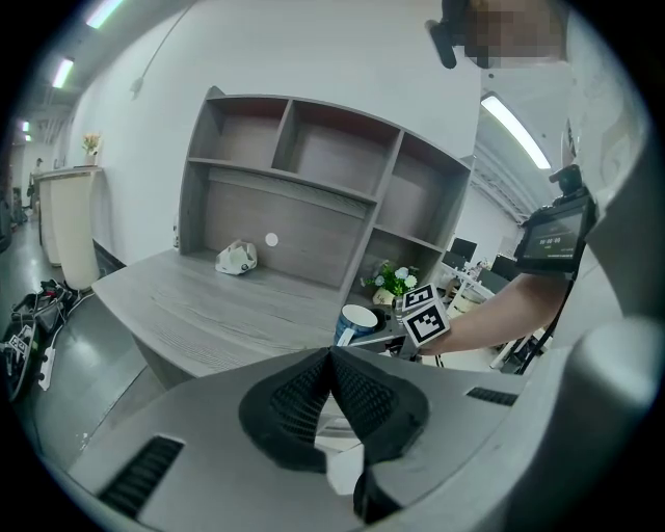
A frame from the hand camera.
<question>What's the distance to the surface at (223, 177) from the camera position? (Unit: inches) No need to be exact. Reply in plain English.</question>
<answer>Around 18 inches.</answer>
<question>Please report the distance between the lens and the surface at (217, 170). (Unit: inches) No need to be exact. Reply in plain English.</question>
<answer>It's about 18 inches away.</answer>
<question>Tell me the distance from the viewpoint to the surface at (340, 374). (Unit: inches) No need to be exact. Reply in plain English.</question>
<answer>About 4 inches from the camera.</answer>
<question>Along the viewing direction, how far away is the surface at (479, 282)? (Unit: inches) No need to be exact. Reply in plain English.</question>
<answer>It's roughly 83 inches from the lens.</answer>
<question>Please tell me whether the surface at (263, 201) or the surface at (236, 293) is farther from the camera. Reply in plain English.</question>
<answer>The surface at (263, 201).</answer>
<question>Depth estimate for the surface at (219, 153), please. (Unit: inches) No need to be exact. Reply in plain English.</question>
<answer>17 inches, roughly.</answer>
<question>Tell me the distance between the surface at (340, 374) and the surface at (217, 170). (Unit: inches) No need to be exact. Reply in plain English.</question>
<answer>Roughly 28 inches in a straight line.</answer>
